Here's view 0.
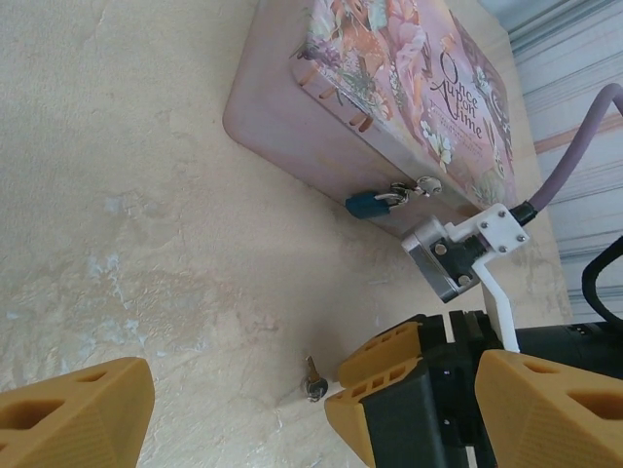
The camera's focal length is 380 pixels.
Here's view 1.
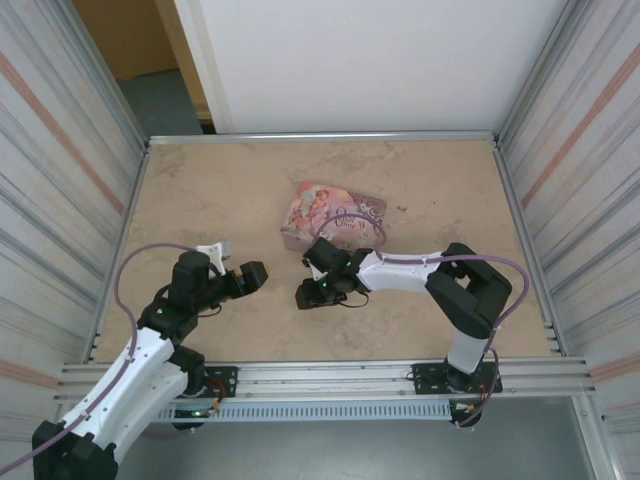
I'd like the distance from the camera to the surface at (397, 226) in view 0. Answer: 12.7 inches
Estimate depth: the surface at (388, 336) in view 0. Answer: 9.9 inches
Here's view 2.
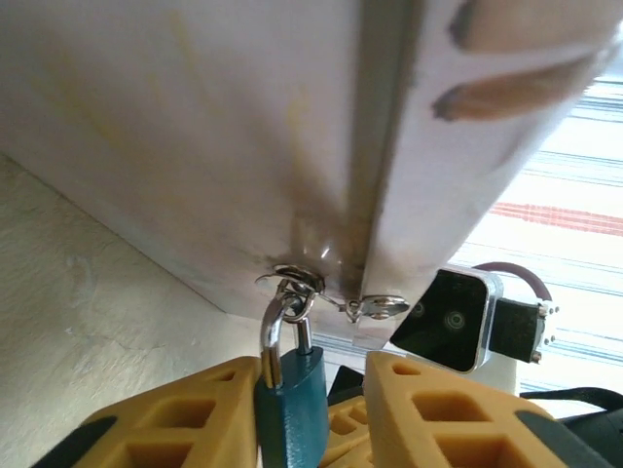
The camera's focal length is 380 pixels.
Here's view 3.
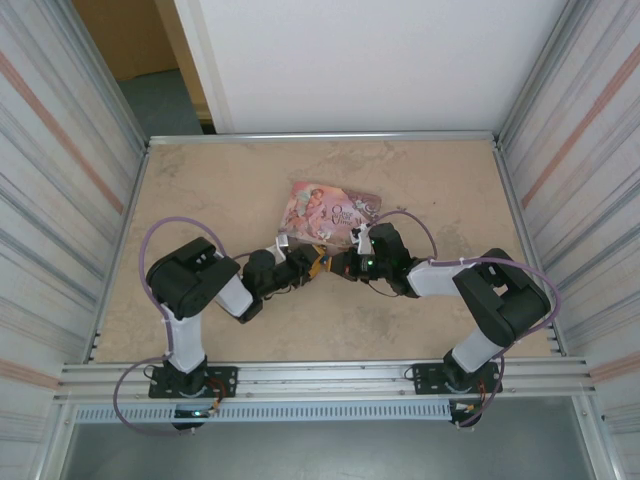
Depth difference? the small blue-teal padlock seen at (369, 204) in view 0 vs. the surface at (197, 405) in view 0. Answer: 3.2 inches
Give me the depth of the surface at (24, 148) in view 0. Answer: 6.7 inches
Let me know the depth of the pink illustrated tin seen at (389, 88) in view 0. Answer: 9.0 inches
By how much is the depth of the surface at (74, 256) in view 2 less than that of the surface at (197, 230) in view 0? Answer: 4.9 inches
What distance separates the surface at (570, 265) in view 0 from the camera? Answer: 27.9 inches
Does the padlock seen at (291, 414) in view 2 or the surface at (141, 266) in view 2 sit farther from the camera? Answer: the surface at (141, 266) in view 2
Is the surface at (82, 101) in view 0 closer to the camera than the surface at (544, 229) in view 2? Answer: yes
